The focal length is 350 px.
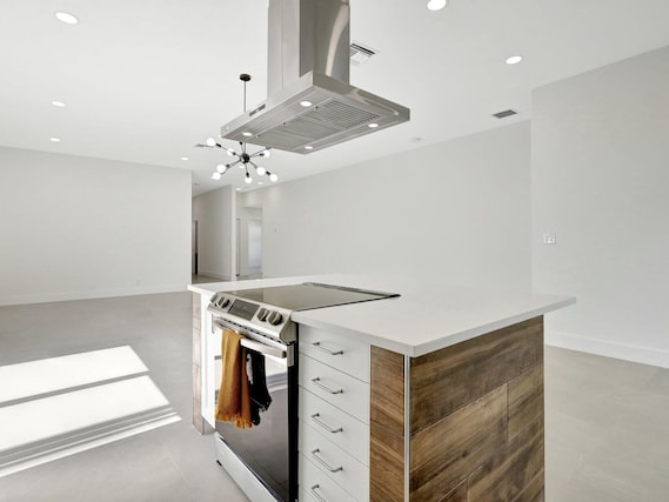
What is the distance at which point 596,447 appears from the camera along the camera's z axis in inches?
79.7

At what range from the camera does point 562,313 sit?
12.6ft

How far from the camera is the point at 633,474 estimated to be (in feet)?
5.90

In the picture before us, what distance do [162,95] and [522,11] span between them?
3.74m

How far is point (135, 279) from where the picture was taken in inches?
309

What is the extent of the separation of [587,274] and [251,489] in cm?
377

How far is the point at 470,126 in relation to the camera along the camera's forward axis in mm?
5221

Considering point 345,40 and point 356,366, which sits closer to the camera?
point 356,366

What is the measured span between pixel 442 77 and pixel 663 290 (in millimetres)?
2928

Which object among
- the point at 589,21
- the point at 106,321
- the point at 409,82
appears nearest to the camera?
the point at 589,21

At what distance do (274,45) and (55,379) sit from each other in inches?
127

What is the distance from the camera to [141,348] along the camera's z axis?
383 centimetres

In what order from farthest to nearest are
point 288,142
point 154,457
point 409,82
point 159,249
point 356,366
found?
point 159,249 → point 409,82 → point 288,142 → point 154,457 → point 356,366

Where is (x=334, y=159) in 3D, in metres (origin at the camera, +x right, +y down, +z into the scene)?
(0.00, -1.93, 7.35)

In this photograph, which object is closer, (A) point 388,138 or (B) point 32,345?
(B) point 32,345

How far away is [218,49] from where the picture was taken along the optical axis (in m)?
3.15

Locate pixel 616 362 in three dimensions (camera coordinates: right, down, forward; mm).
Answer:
(2697, 1068, 3356)

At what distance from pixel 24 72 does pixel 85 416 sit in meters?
3.52

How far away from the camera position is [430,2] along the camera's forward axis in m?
2.53

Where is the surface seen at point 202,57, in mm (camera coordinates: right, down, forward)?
(-1241, -1826, 3271)

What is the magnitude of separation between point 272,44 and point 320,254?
22.5 ft

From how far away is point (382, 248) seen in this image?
719 cm

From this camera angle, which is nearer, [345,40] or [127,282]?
[345,40]
